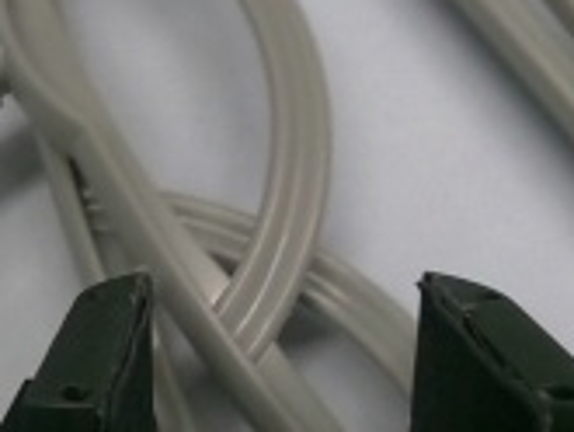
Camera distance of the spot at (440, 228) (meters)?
I'd say 0.142 m.
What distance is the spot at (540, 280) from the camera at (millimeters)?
140 mm from the camera.
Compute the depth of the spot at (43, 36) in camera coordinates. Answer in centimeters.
11.3 cm, roughly.
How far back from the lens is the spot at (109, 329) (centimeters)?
Somewhere near 8.0 cm.
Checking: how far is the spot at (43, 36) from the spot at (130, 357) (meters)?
That's roughly 0.058 m.
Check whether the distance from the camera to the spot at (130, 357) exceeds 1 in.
yes
